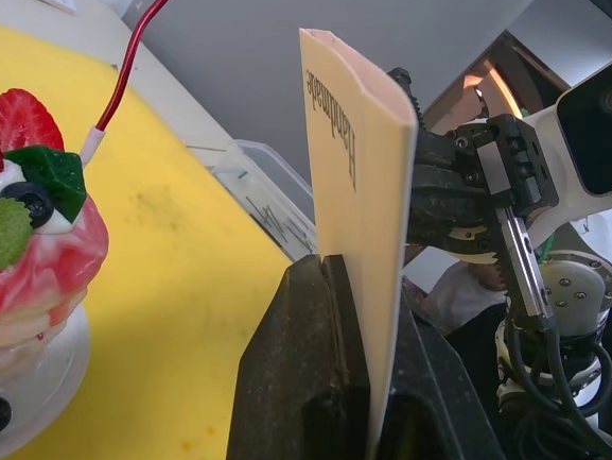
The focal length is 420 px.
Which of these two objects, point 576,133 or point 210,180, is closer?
point 576,133

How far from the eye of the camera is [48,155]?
0.417ft

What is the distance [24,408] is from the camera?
14.4 cm

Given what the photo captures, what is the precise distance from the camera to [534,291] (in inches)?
5.99

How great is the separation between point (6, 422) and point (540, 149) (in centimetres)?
22.1

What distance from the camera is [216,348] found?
0.261m

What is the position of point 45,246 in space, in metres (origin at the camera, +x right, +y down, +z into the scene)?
(-0.080, 0.005, 0.125)

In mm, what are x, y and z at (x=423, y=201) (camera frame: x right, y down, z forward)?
(43, -10, 154)

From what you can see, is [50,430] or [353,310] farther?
[50,430]

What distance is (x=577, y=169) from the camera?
0.544ft

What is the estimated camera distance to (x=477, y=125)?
171 millimetres

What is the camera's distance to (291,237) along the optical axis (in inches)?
19.19

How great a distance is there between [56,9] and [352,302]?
2.286 feet

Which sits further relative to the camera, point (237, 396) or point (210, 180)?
point (210, 180)

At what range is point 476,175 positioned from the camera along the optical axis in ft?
0.540

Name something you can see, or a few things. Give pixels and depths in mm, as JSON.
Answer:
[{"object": "cake", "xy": [15, 279], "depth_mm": 113}]

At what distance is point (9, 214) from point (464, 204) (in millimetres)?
151

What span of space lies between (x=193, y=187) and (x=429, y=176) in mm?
299
